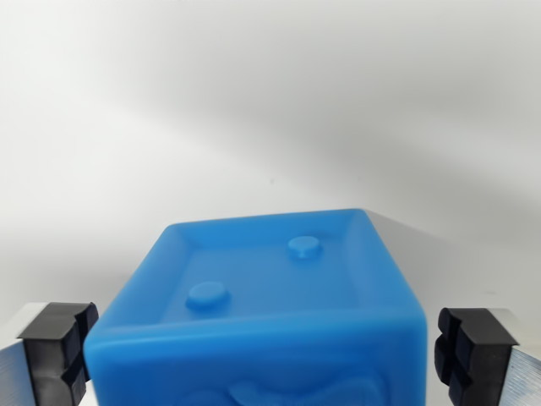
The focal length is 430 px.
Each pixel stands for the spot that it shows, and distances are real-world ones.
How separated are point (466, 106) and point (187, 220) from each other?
0.076 metres

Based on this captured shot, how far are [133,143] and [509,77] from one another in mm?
92

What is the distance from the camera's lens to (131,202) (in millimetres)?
113

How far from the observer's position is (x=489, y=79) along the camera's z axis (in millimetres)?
102

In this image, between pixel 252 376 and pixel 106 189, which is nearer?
pixel 252 376

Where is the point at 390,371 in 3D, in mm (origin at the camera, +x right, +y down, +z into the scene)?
(19, 27, 70)

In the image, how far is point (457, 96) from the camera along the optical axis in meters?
0.104

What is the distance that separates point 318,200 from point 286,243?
16mm

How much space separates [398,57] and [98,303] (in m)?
0.103

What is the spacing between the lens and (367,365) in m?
0.070

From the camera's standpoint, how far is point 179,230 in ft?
0.360

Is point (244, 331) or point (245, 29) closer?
point (244, 331)

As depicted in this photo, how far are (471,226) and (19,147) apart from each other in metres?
0.118

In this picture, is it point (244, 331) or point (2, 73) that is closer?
point (244, 331)

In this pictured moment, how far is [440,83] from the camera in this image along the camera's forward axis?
10.3 cm

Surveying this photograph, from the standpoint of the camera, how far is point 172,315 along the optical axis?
77mm

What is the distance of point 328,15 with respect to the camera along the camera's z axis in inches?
3.88

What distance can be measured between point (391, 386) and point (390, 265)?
23 mm

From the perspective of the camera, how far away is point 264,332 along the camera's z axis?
0.225 feet

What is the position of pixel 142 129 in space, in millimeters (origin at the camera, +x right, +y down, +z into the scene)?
(-34, -19, 107)

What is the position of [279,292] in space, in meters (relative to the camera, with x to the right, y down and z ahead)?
(0.000, 0.017, 0.080)
